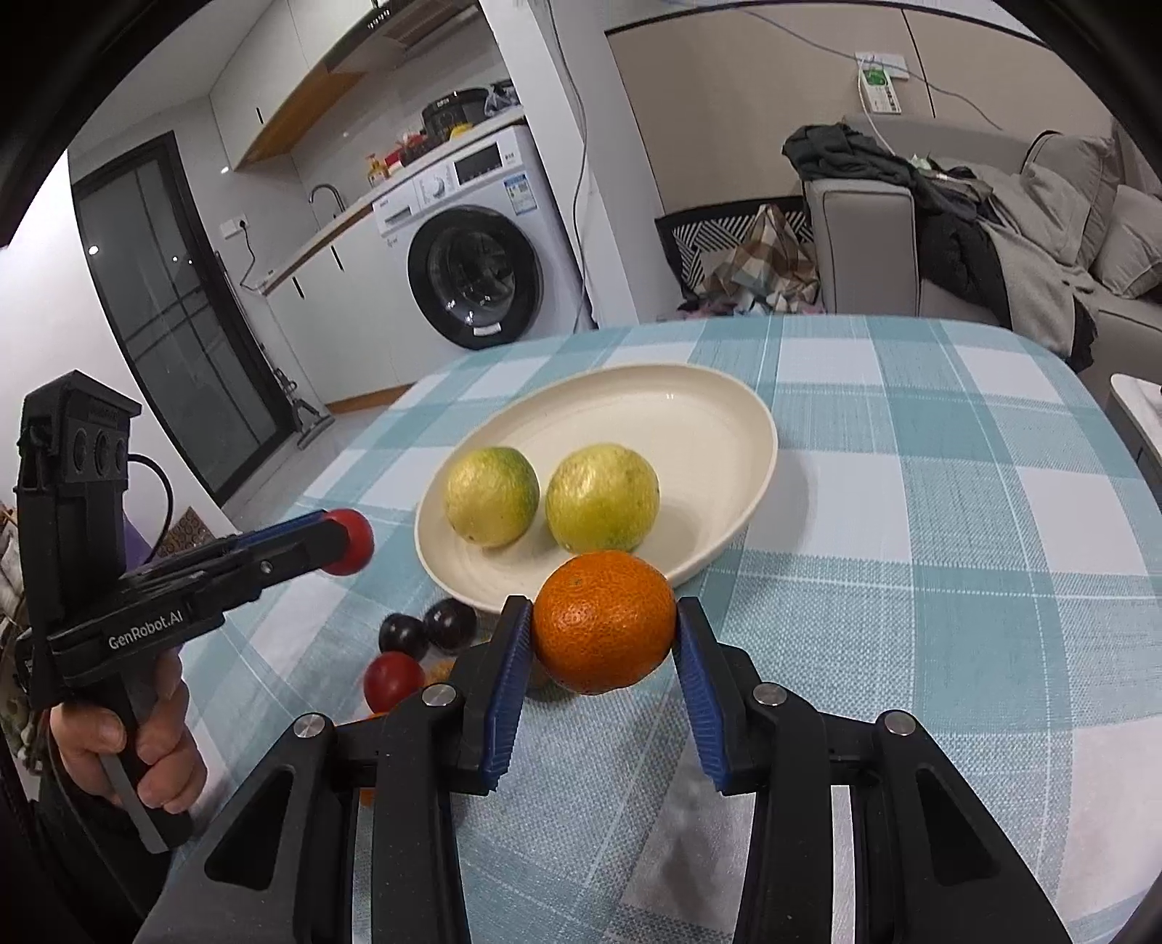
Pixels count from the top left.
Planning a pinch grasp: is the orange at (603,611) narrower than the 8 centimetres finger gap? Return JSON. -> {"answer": true}
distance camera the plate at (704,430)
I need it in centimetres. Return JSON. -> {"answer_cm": 24.9}
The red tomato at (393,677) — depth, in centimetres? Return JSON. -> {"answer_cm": 15.7}
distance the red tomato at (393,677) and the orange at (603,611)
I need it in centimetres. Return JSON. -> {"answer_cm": 11.1}
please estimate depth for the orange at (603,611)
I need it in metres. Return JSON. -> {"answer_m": 0.101}
